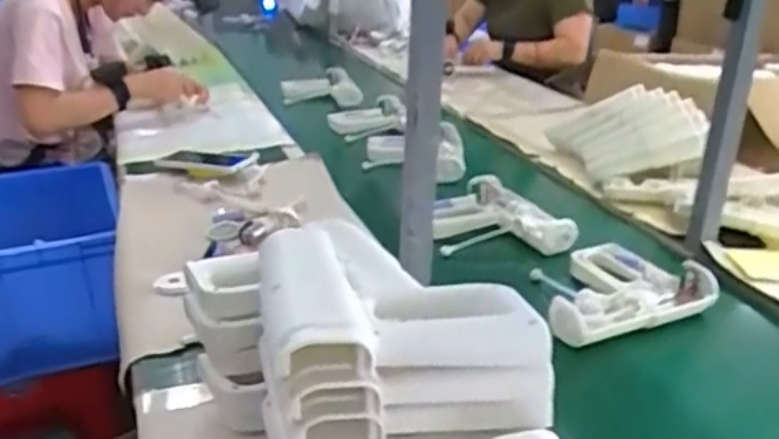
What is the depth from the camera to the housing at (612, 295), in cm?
94.9
